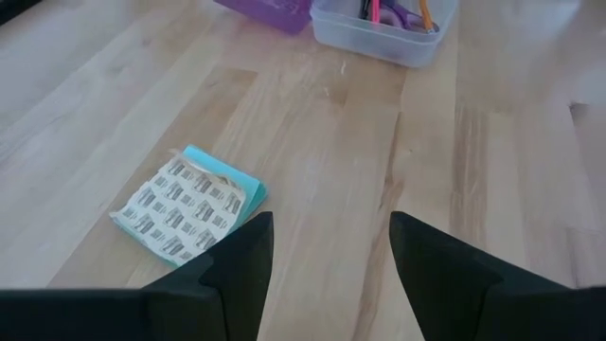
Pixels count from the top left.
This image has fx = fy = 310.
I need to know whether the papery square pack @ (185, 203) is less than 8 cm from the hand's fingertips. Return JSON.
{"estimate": false}

